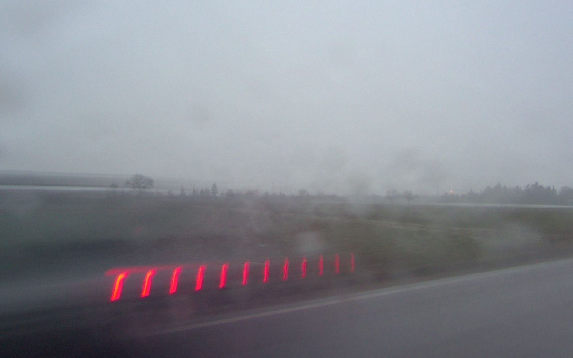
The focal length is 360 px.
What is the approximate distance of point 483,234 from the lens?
88.5ft

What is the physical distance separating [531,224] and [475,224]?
179 inches

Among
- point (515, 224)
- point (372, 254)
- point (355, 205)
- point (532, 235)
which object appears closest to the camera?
point (372, 254)

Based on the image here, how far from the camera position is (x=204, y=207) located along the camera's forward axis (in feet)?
7.17

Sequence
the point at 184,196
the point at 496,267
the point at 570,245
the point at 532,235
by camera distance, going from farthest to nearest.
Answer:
the point at 532,235
the point at 570,245
the point at 496,267
the point at 184,196

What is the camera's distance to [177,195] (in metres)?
2.18

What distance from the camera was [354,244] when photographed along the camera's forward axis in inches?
109

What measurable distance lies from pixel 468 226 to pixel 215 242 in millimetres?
37714

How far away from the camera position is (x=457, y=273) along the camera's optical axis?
8282mm

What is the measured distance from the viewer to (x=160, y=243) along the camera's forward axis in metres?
2.94

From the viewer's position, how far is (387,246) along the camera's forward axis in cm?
292

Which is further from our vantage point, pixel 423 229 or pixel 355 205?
pixel 423 229

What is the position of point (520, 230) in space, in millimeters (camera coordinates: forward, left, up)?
(31534, -20176, -4265)

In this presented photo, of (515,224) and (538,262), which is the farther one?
(515,224)

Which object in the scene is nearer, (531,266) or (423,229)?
(531,266)

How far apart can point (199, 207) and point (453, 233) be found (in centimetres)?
2972

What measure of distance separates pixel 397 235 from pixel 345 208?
85.3ft

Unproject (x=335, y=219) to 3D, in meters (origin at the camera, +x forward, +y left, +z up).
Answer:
(2.86, -0.38, -0.31)

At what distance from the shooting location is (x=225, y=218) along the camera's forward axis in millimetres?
2343

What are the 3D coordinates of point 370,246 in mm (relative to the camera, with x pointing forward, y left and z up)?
(2865, -669, -515)

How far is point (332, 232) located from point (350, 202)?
55cm

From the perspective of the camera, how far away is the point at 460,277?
24.5 ft

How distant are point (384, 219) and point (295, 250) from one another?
42699 millimetres
